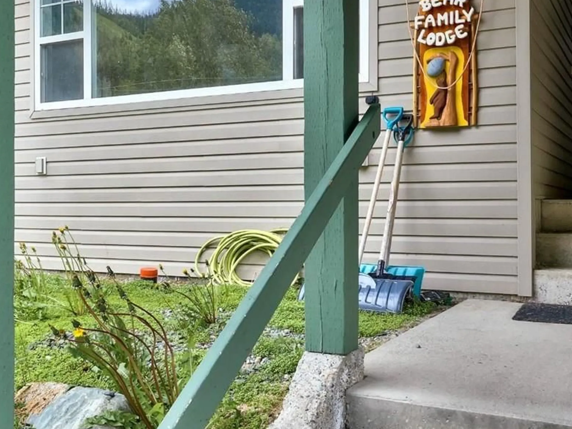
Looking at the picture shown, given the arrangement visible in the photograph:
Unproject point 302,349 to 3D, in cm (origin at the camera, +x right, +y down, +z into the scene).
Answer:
(7, 58, 265)

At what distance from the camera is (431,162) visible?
3.86 meters

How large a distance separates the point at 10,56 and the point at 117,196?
13.7 ft

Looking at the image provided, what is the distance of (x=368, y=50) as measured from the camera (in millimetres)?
4011

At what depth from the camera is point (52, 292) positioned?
4144 millimetres

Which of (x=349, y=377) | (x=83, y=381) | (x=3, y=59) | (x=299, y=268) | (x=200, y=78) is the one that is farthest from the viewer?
(x=200, y=78)

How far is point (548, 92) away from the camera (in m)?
4.28

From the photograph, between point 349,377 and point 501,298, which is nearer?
point 349,377

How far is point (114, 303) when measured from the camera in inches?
148

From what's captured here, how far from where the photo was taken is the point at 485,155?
372cm

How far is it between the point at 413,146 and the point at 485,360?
1874 mm

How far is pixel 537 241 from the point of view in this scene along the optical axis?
151 inches

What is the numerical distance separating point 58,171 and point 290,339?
3.19 m

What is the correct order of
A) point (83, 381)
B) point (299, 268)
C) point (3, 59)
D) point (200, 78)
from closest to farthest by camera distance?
point (3, 59), point (299, 268), point (83, 381), point (200, 78)

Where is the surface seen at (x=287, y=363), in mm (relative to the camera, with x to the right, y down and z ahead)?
(5, 590, 2448)

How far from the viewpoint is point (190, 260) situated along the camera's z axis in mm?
4671

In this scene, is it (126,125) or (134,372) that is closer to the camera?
(134,372)

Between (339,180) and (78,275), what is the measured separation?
1250 mm

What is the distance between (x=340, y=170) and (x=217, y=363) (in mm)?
771

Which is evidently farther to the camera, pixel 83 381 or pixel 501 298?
pixel 501 298

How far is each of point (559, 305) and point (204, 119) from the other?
2673 mm

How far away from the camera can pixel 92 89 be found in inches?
199

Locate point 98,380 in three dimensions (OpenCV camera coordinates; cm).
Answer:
(-74, 66, 244)
